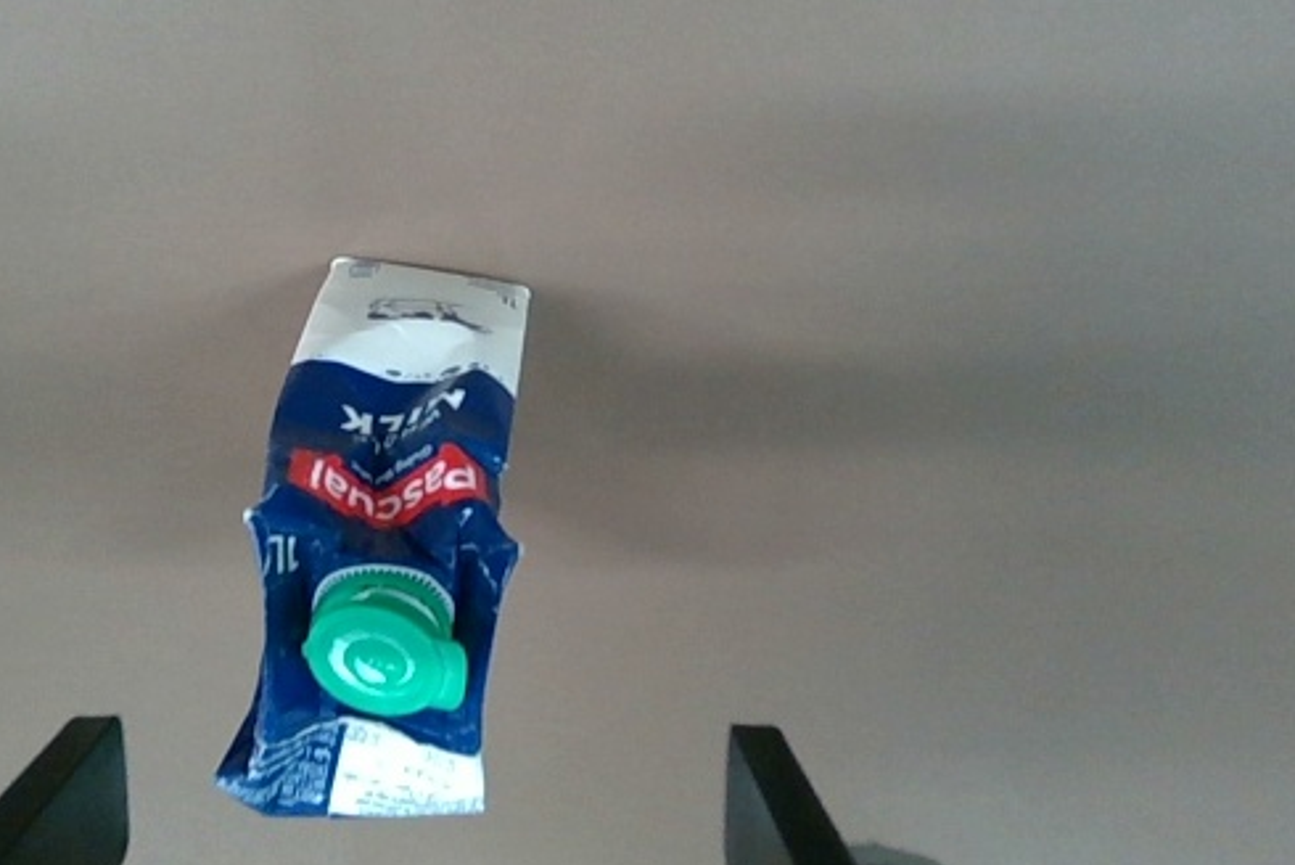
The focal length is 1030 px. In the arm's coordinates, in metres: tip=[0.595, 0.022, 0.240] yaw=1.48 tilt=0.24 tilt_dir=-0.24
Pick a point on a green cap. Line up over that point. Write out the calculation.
Green cap: at (381, 652)
Going straight down, the gripper lands at: (460, 560)
Offset right in the picture ≈ -0.015 m
Offset up in the picture ≈ -0.013 m
Picture right, in the arm's axes = (cos(yaw), sin(yaw)) = (cos(1.48), sin(1.48)) = (0.091, 0.996)
Picture up, in the arm's axes = (-sin(yaw), cos(yaw)) = (-0.996, 0.091)
Move = offset right × picture right + offset up × picture up = -0.015 × (0.091, 0.996) + (-0.013) × (-0.996, 0.091) = (0.012, -0.016) m
Target = tip + move = (0.595, 0.022) + (0.012, -0.016) = (0.607, 0.006) m
Length of the move = √(0.012² + (-0.016)²) = 0.02000 m
Already lined up (within 0.02 m)? 0.02000 ≥ 0.02, so no
